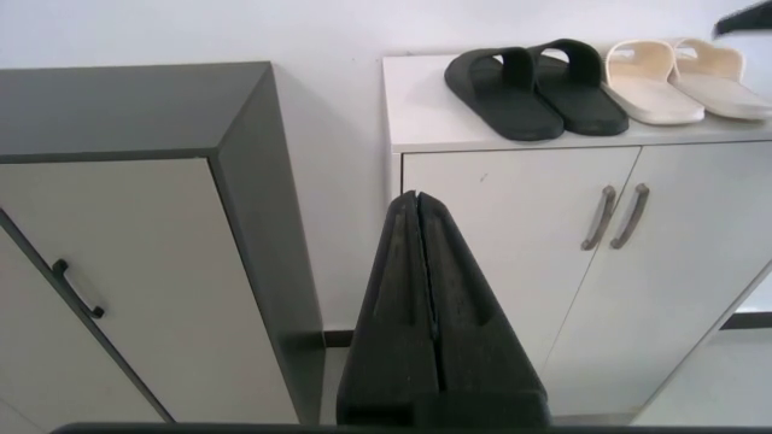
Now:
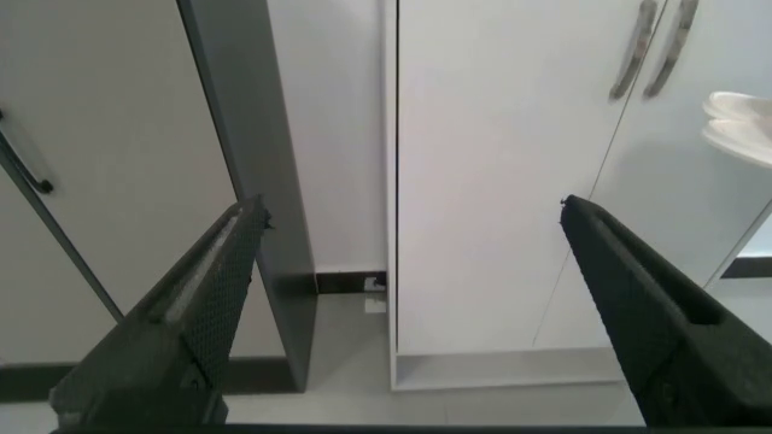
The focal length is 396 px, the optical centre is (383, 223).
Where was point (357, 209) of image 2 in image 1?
[362, 278]
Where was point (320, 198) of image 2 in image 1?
[328, 269]
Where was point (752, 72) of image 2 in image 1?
[697, 231]
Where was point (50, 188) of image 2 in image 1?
[101, 313]
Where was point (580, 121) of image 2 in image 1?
[556, 265]
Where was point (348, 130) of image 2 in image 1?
[354, 217]
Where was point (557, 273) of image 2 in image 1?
[540, 362]
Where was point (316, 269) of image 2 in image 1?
[324, 327]
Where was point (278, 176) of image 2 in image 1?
[293, 271]
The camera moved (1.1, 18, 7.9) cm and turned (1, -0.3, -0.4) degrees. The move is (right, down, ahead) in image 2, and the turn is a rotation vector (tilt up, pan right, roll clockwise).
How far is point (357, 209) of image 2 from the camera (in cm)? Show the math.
Same point in image 1: (362, 278)
Lens distortion: small
With the camera's turn undone = (362, 278) rotated by (-1, 0.3, 0.4) degrees = (364, 285)
Shift in y = 285 - 209 = 76 px
Pixels from centre = 285 - 223 = 62 px
Depth = (focal length * move down - pixels from centre * move ahead) / shift = (396 * 18 - 62 * 7.9) / 76 = (7128 - 489.8) / 76 = 6638.2 / 76 = 87.3 cm
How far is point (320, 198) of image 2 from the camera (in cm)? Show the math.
Same point in image 1: (328, 269)
Lens distortion: small
With the camera's turn undone = (328, 269) rotated by (-1, 0.3, 0.4) degrees = (330, 276)
Shift in y = 276 - 198 = 78 px
Pixels from centre = 276 - 223 = 53 px
Depth = (focal length * move down - pixels from centre * move ahead) / shift = (396 * 18 - 53 * 7.9) / 78 = (7128 - 418.7) / 78 = 6709.3 / 78 = 86.0 cm
